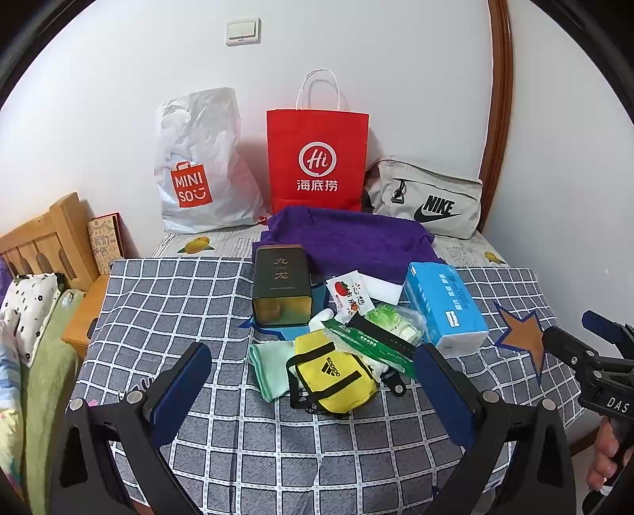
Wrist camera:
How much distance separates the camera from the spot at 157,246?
~28.6in
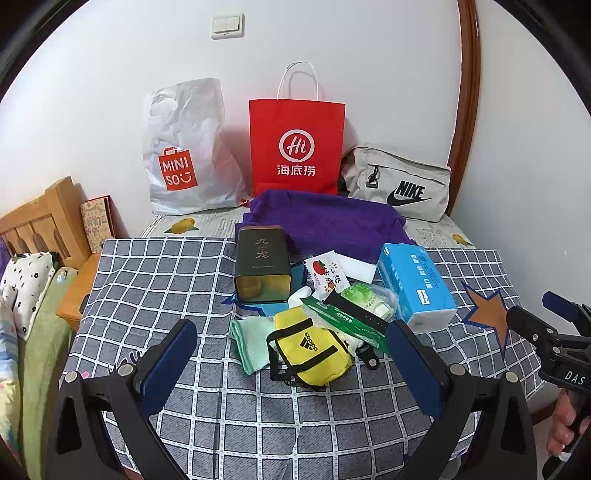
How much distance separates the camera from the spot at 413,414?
~7.8in
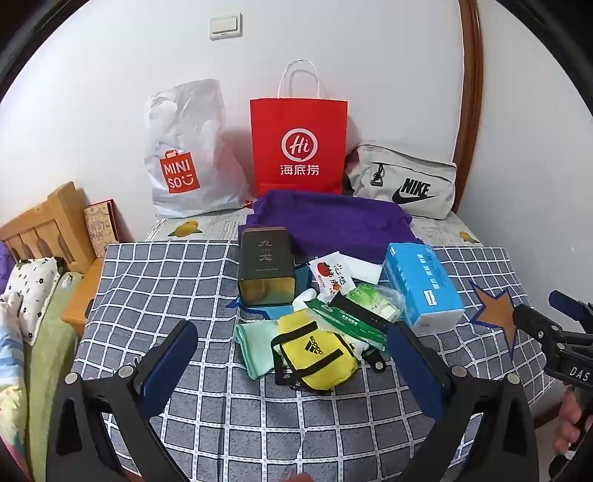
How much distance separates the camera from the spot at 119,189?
~24.0in
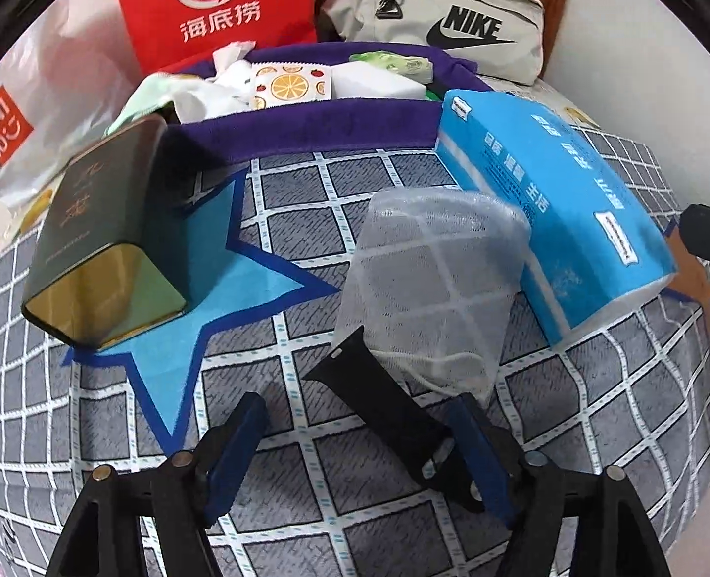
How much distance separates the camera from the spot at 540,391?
~4.5in
